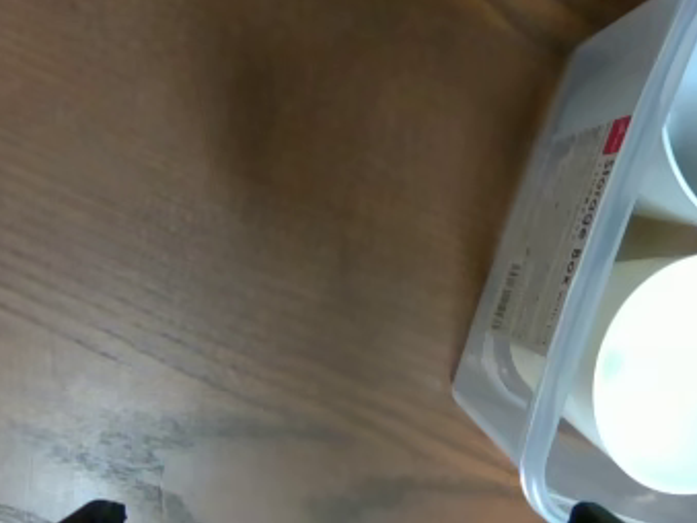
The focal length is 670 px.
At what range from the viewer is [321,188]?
27.1cm

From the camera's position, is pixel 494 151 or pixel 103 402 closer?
pixel 103 402

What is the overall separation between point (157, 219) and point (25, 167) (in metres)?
0.05

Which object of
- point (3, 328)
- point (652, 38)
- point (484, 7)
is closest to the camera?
point (652, 38)

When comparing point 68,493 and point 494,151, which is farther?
point 494,151

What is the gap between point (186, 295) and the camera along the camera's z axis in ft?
0.86

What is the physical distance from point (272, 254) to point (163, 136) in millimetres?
61

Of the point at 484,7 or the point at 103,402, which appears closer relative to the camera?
the point at 103,402

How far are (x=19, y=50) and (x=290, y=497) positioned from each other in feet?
0.67

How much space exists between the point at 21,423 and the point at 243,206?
120mm

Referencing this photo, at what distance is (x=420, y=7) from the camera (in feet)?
0.90

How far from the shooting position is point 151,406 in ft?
0.86

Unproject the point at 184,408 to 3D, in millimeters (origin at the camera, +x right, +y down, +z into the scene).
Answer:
(-66, 59, 264)

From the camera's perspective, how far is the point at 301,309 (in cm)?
27.2

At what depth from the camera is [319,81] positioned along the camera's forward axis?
0.27 m

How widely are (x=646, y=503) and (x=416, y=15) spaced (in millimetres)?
200

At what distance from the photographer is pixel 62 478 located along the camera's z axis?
25.6 cm

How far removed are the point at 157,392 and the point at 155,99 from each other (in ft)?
0.37

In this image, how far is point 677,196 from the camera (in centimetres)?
20.4

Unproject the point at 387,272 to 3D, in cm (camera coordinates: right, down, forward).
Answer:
(1.6, 0.5, 27.8)

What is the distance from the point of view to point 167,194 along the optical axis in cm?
25.9

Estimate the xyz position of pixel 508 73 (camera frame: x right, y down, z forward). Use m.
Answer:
(0.066, -0.078, 0.284)

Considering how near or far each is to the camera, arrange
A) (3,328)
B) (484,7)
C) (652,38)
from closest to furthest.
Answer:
(652,38) → (3,328) → (484,7)
